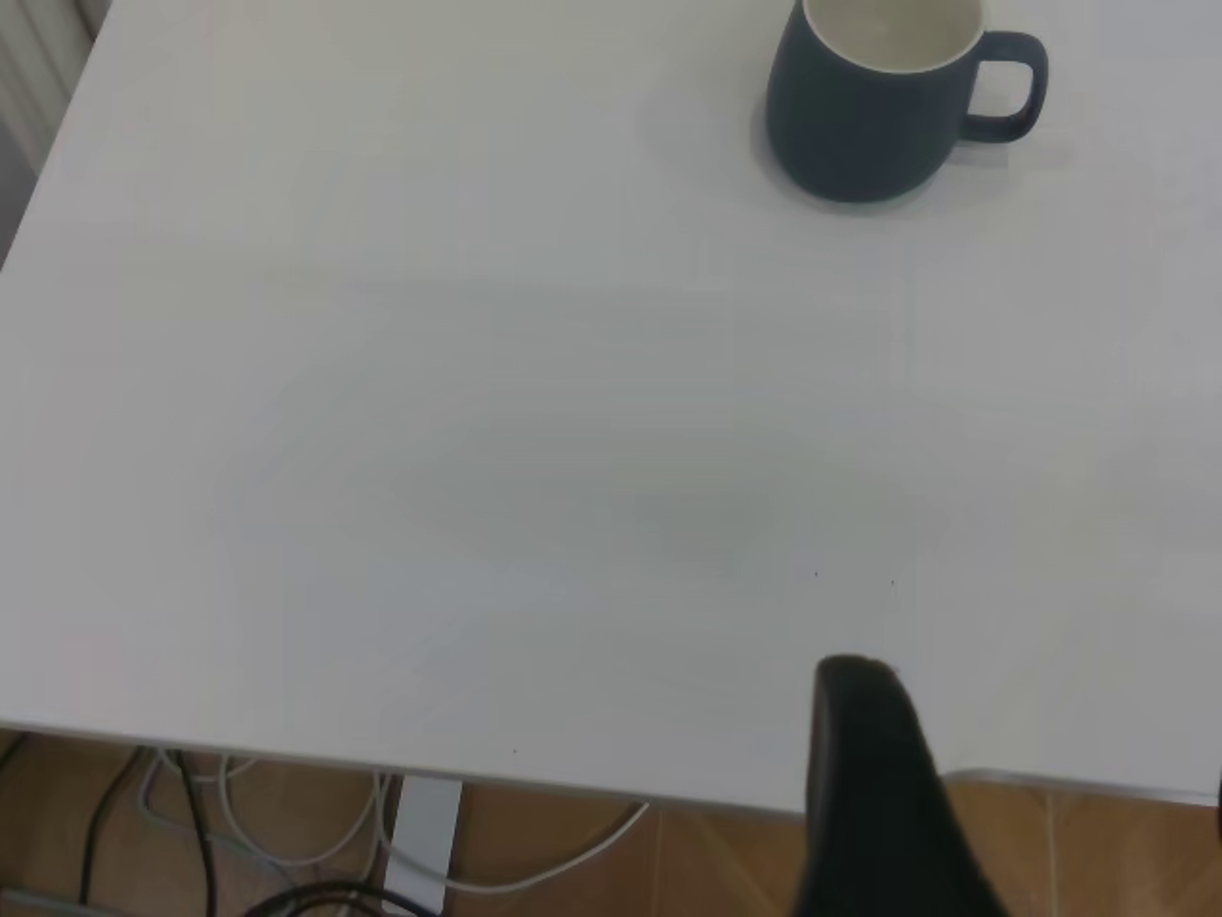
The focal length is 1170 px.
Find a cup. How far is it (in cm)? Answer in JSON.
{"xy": [871, 81], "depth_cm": 49.3}
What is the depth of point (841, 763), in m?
0.10
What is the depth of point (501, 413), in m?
0.51
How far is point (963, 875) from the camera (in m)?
0.09
